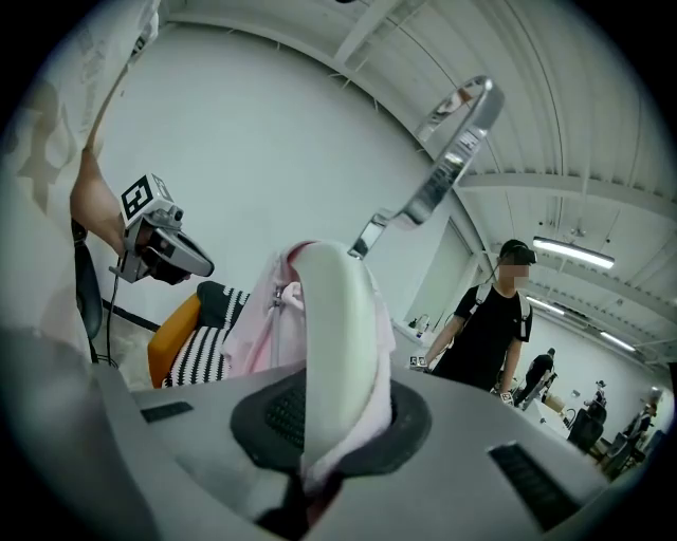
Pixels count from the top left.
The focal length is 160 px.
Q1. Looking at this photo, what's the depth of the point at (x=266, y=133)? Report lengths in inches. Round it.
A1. Roughly 34 in

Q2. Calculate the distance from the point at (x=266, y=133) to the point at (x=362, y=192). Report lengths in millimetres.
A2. Roughly 875 mm

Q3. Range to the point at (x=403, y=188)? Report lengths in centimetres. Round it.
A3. Roughly 140 cm

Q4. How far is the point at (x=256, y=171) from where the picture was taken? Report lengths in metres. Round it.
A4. Roughly 0.92 m

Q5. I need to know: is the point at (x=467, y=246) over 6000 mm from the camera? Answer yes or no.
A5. No

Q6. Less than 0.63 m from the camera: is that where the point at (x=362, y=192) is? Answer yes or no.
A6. No

